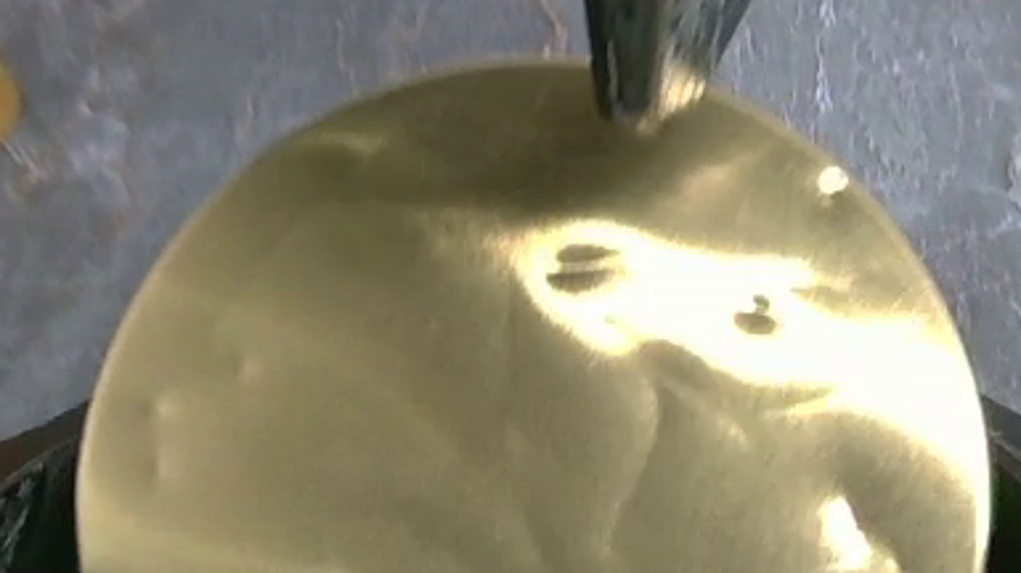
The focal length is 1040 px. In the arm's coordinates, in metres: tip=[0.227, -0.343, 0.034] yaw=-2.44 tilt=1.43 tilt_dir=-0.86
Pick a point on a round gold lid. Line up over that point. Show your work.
Round gold lid: pixel (534, 481)
Where the gripper would land: (534, 361)
Offset right in the image ≈ 0.002 m
Offset up in the image ≈ -0.036 m
Image right, in the arm's axes = (cos(yaw), sin(yaw)) = (cos(-2.44), sin(-2.44)) = (-0.764, -0.645)
Image up, in the arm's axes = (-sin(yaw), cos(yaw)) = (0.645, -0.764)
Move = offset right × image right + offset up × image up = 0.002 × (-0.764, -0.645) + (-0.036) × (0.645, -0.764) = (-0.025, 0.026) m
Target = tip + move = (0.227, -0.343) + (-0.025, 0.026) = (0.202, -0.317) m
Length of the move = √((-0.025)² + 0.026²) = 0.036 m
Lined up before the move (within 0.02 m)? 0.036 ≥ 0.02, so no
